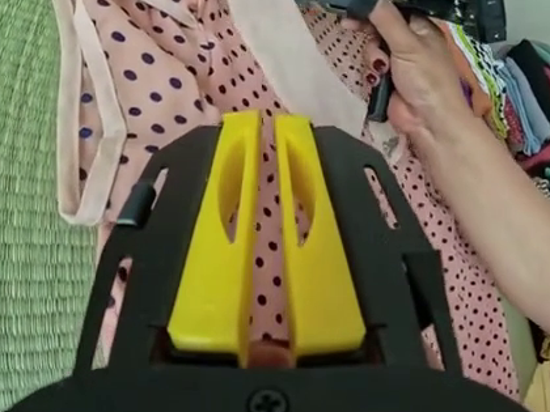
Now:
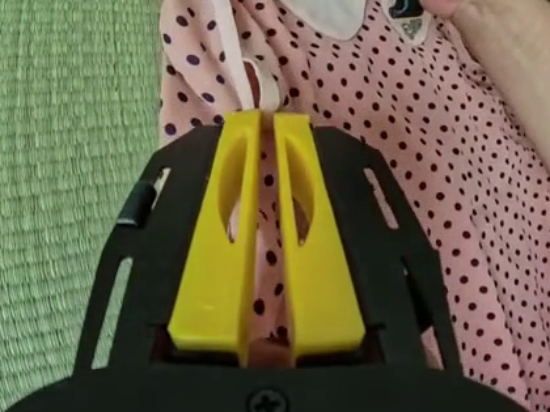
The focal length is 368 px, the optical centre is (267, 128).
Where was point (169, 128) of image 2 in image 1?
hidden
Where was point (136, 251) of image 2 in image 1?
on the gripper
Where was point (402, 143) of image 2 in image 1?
hidden
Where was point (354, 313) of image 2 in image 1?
on the gripper
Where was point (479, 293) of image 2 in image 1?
hidden
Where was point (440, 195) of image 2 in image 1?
hidden
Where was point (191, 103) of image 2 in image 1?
hidden
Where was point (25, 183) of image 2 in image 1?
out of view
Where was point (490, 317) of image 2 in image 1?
out of view
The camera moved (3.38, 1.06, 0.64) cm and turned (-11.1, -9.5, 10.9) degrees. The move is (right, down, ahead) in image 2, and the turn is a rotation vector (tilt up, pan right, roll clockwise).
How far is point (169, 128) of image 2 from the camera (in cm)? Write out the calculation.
In image 1: hidden, so can't triangulate
Depth by eye ~ 23.3 cm
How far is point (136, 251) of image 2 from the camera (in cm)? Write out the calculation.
In image 1: it moves with the camera, so can't triangulate
Depth by eye ~ 7.7 cm
